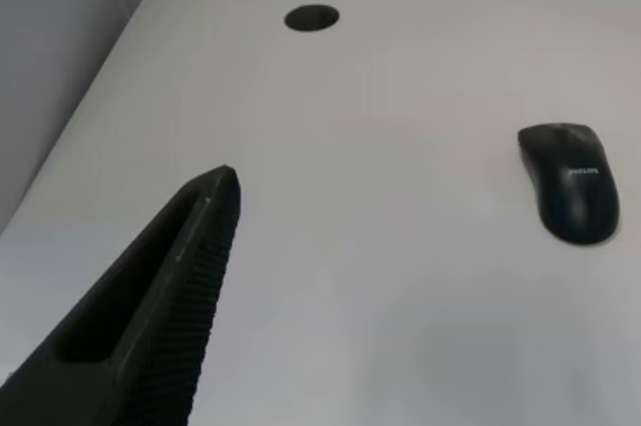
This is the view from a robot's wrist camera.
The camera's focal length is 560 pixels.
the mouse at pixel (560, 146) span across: 5.1 cm
